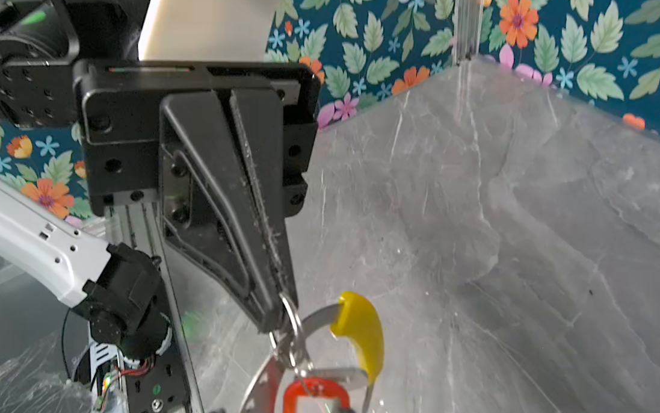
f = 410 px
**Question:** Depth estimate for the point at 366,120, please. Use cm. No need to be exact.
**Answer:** The camera is 79 centimetres from the point at 366,120.

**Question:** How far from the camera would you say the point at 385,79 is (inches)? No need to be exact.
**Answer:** Maybe 35 inches.

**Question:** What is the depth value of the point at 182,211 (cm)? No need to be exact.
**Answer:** I'd say 16 centimetres.

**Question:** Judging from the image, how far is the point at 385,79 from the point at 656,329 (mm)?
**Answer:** Just about 607 millimetres.

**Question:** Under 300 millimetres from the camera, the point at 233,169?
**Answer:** yes

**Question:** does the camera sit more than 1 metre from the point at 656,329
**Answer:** no

